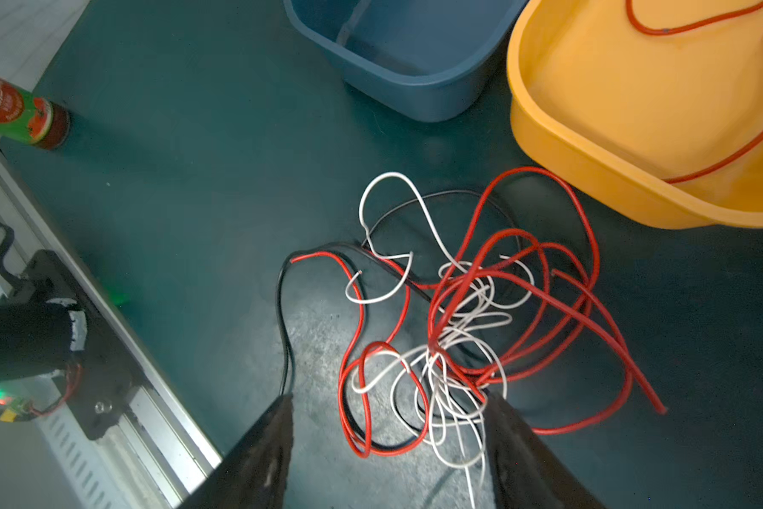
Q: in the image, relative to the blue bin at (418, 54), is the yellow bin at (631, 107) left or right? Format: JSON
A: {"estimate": "right"}
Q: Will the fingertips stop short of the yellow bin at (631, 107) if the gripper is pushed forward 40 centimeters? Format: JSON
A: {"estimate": false}
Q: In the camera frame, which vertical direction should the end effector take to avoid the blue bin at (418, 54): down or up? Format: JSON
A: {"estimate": "down"}
